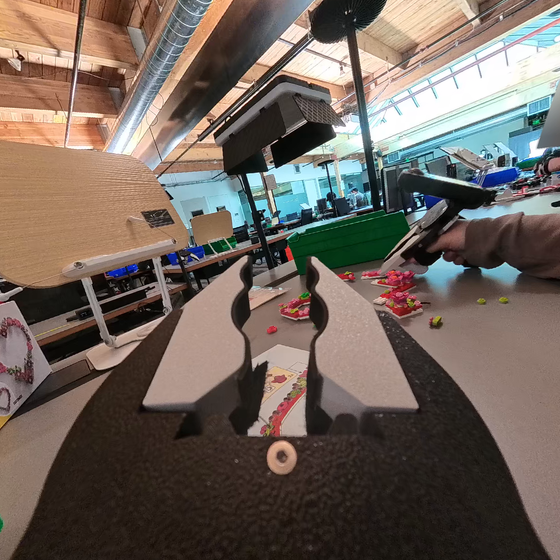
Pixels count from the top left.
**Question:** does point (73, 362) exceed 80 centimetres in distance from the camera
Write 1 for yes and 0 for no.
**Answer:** 0

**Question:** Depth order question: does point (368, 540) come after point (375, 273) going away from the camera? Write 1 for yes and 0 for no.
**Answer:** 0

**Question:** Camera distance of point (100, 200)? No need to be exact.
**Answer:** approximately 47 centimetres

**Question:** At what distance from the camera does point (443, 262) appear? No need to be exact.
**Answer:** approximately 48 centimetres

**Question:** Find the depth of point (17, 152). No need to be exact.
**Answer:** approximately 39 centimetres

